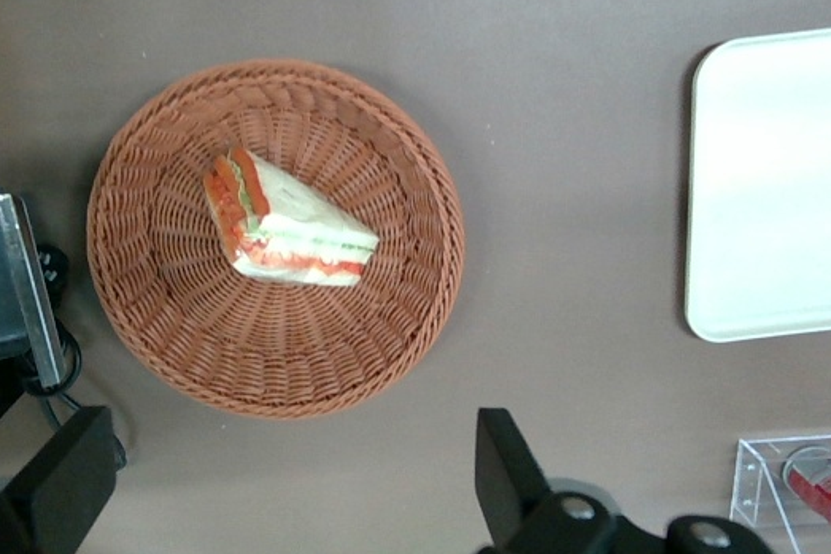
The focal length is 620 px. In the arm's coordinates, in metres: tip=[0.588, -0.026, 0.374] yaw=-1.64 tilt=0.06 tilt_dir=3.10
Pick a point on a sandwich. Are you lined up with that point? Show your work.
Sandwich: pixel (282, 224)
Where the gripper would land: (327, 189)
Offset right in the picture ≈ -0.027 m
Offset up in the picture ≈ -0.004 m
Picture right, in the arm's axes = (cos(yaw), sin(yaw)) = (cos(-1.64), sin(-1.64)) = (-0.069, -0.998)
Picture up, in the arm's axes = (-sin(yaw), cos(yaw)) = (0.998, -0.069)
Move = offset right * picture right + offset up * picture up = -0.027 * (-0.069, -0.998) + (-0.004) * (0.998, -0.069) = (-0.002, 0.027) m
Target = tip + move = (0.588, -0.026) + (-0.002, 0.027) = (0.586, 0.001) m
Length of the move = sqrt((-0.002)^2 + 0.027^2) = 0.027 m
Lined up (within 0.02 m)? 0.027 >= 0.02, so no
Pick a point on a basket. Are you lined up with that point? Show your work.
Basket: pixel (151, 324)
Where the gripper would land: (327, 189)
Offset right in the picture ≈ -0.148 m
Offset up in the picture ≈ -0.110 m
Picture right, in the arm's axes = (cos(yaw), sin(yaw)) = (cos(-1.64), sin(-1.64)) = (-0.069, -0.998)
Picture up, in the arm's axes = (-sin(yaw), cos(yaw)) = (0.998, -0.069)
Move = offset right * picture right + offset up * picture up = -0.148 * (-0.069, -0.998) + (-0.110) * (0.998, -0.069) = (-0.100, 0.155) m
Target = tip + move = (0.588, -0.026) + (-0.100, 0.155) = (0.488, 0.129) m
Length of the move = sqrt((-0.100)^2 + 0.155^2) = 0.184 m
Lined up (within 0.02 m)? 0.184 >= 0.02, so no
